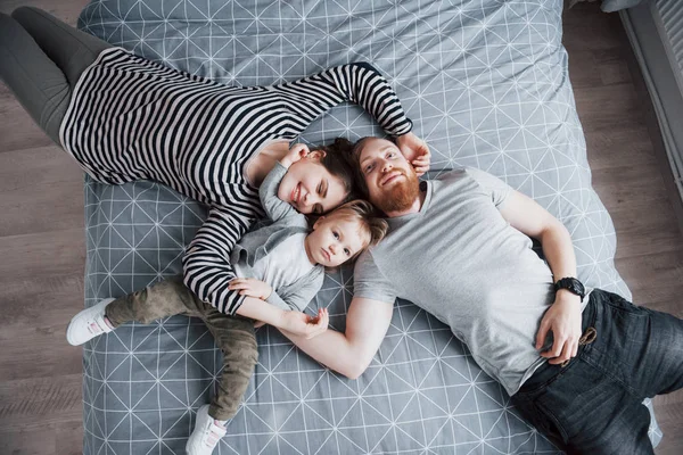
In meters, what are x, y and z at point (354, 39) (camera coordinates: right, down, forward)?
(0.04, -0.57, 1.64)

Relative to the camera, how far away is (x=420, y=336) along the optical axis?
4.55ft

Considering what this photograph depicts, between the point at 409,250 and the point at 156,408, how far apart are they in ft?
2.42

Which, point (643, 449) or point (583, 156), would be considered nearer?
point (643, 449)

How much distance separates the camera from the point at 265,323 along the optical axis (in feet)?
4.53

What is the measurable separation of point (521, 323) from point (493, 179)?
0.38m

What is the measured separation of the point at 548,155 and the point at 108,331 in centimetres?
128

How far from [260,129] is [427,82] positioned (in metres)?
0.52

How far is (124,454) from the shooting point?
1326mm

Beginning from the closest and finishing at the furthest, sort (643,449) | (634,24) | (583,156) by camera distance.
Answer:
(643,449)
(583,156)
(634,24)

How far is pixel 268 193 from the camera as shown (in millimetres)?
1369

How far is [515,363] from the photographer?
130 cm

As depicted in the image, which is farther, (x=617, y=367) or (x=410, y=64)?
(x=410, y=64)

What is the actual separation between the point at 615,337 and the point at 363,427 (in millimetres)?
647

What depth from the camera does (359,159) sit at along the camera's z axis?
4.52 ft

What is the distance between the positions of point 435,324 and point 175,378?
0.67 metres

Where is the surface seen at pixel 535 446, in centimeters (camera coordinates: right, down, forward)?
(48, 54, 134)

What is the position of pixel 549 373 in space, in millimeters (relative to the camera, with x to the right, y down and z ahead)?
(496, 349, 1295)

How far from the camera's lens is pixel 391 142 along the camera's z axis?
1412 millimetres

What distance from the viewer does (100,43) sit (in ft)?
5.18

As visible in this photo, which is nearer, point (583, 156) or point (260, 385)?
point (260, 385)

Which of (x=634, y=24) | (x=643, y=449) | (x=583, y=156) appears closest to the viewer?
(x=643, y=449)

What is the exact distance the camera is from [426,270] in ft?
4.37
